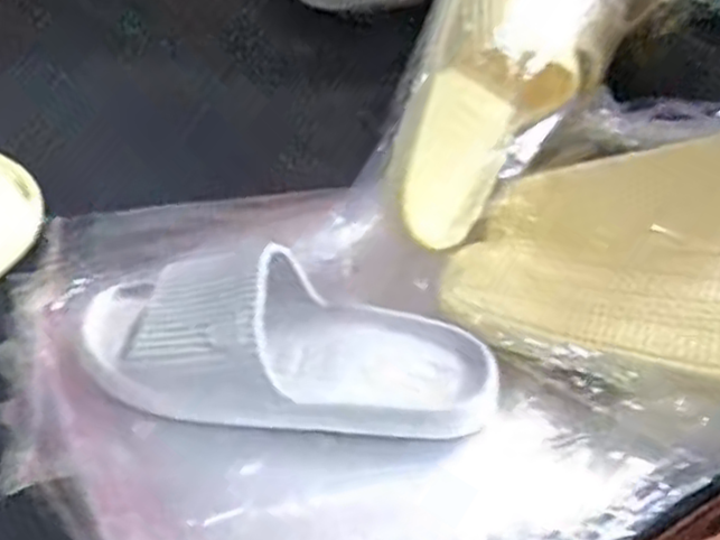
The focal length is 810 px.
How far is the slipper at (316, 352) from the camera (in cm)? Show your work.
Opposite edges: (81, 323), (493, 355)
Physical span parallel to the image plane: about 25.2 cm
Span in pixels = sqrt((493 - 81)^2 + (355 - 323)^2) = 413 px
Distance = focal length * physical span / span in pixels = 810 * 25.2 / 413 = 49.4 cm
